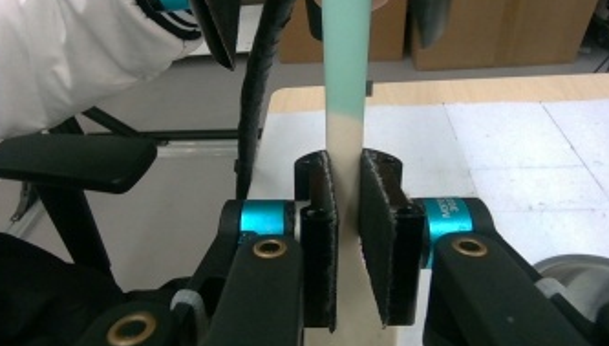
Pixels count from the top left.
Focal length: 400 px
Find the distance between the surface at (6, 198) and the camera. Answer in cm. 139.3 cm.
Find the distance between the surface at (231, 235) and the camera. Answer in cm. 8.2 cm.
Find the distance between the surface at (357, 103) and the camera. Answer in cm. 9.4 cm.
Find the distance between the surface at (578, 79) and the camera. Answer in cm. 58.1 cm.
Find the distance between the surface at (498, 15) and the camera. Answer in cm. 172.5 cm.
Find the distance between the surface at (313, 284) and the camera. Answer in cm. 7.9 cm.
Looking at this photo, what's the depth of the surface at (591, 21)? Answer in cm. 186.9 cm.
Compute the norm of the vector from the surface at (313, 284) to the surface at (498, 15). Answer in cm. 198.2 cm.
